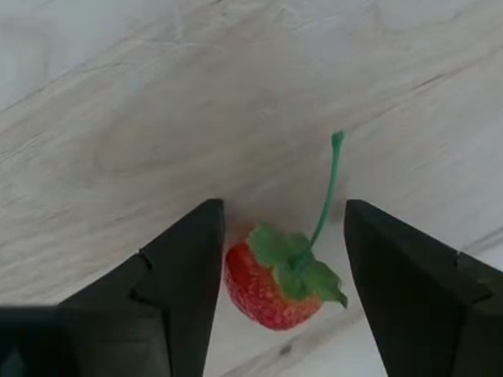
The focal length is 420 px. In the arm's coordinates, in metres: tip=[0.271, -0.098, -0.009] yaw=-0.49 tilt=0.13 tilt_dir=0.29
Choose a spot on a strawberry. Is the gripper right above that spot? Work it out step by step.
Strawberry: at (269, 282)
Going straight down, the gripper lands at: (284, 217)
Gap right in the image ≈ -0.005 m
Gap up in the image ≈ -0.013 m
Image right, in the arm's axes = (cos(yaw), sin(yaw)) = (cos(-0.49), sin(-0.49)) = (0.882, -0.471)
Image up, in the arm's axes = (-sin(yaw), cos(yaw)) = (0.471, 0.882)
Move = gap right × image right + gap up × image up = -0.005 × (0.882, -0.471) + (-0.013) × (0.471, 0.882) = (-0.011, -0.009) m
Target = tip + move = (0.271, -0.098) + (-0.011, -0.009) = (0.260, -0.107) m
Distance to move = √((-0.011)² + (-0.009)²) = 0.014 m
Lined up (within 0.02 m)? 0.014 < 0.02, so yes
